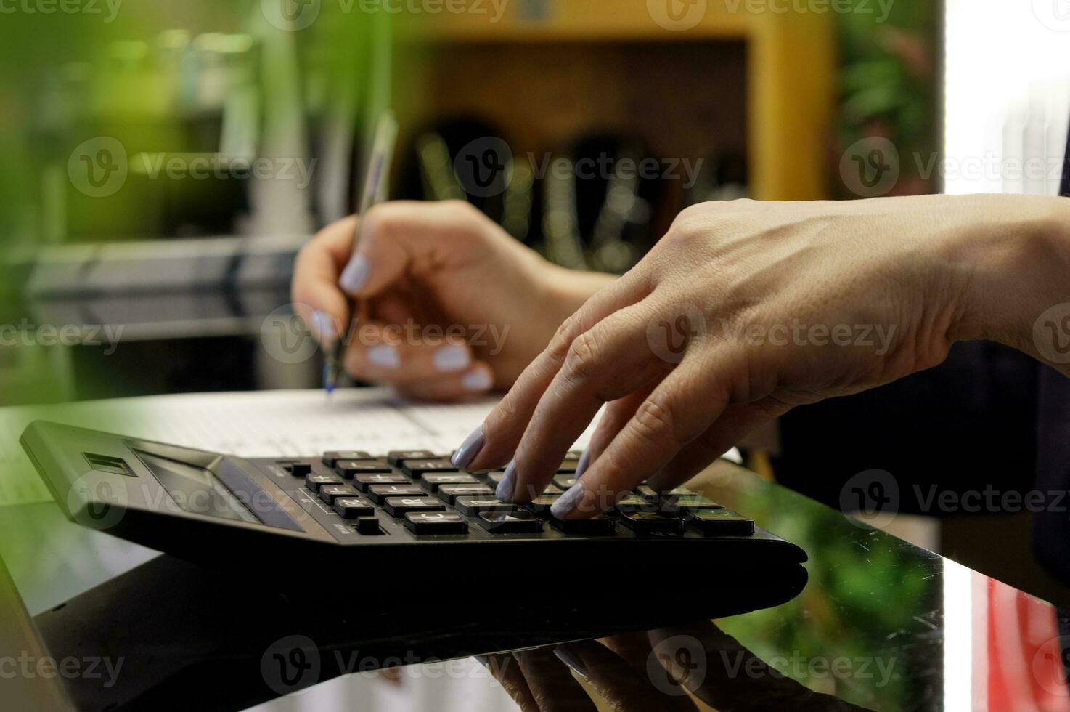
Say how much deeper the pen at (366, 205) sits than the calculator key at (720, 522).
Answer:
26.9 cm
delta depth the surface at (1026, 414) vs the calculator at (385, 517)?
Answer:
21.7 cm
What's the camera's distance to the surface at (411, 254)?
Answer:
70.3 cm
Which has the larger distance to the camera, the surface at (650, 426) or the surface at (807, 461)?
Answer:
the surface at (807, 461)
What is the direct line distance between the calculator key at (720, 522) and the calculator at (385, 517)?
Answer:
8.1 cm
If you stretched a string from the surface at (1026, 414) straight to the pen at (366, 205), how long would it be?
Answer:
26.7 cm
